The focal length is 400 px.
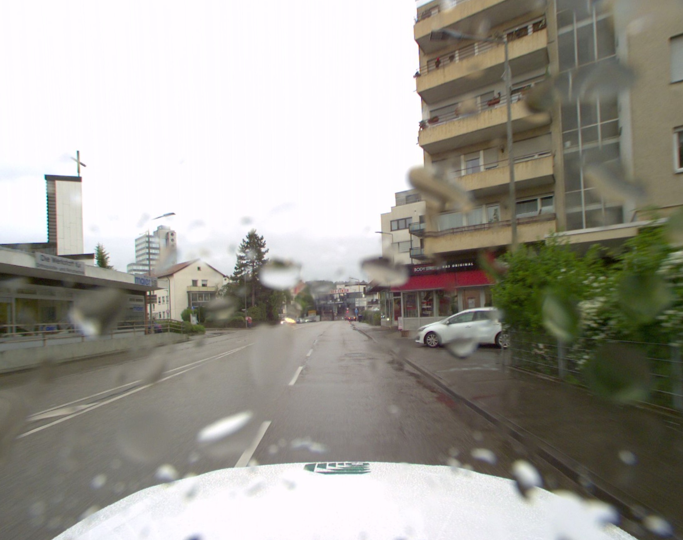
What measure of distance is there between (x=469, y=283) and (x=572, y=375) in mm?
12236

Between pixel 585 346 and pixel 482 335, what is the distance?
26.1 ft

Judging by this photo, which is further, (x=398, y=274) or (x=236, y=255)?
(x=236, y=255)

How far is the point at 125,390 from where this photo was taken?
8043 millimetres

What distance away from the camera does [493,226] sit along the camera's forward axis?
733 inches

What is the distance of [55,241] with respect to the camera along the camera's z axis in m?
43.4

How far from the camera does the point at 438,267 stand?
20474 millimetres

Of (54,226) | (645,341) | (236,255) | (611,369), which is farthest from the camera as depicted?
(236,255)

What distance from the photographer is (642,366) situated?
5978 millimetres

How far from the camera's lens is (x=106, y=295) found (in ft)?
74.2

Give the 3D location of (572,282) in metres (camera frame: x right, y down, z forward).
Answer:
(4.04, 0.23, 7.22)

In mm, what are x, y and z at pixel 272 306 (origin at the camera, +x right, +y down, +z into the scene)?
(-12633, 6575, 72377)

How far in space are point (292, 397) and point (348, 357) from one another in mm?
6505

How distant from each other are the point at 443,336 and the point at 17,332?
58.0 ft

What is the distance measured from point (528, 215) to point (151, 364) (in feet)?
58.4

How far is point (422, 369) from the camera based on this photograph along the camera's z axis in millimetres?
9824

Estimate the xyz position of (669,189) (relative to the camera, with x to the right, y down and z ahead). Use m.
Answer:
(10.07, -2.37, 12.98)

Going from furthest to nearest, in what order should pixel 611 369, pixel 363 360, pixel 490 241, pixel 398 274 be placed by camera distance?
pixel 398 274 → pixel 490 241 → pixel 363 360 → pixel 611 369

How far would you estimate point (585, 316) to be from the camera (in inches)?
257

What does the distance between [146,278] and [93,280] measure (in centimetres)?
443

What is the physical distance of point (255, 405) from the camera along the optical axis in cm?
663

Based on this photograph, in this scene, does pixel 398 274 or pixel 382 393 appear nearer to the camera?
pixel 382 393

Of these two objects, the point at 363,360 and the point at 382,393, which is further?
the point at 363,360
